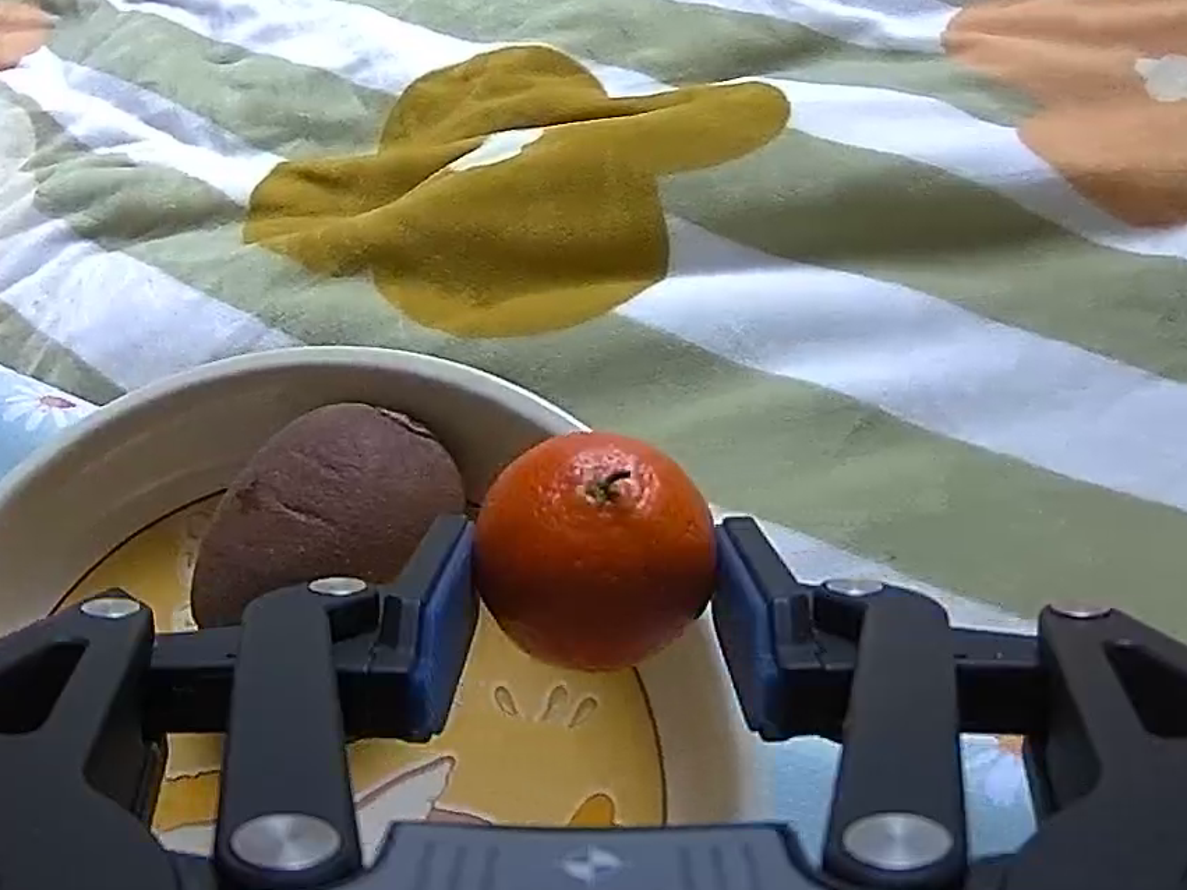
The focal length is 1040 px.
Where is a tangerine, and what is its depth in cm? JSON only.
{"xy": [597, 550], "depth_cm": 12.8}
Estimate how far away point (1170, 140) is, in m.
0.516
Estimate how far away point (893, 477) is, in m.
0.430
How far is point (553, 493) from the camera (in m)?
0.133
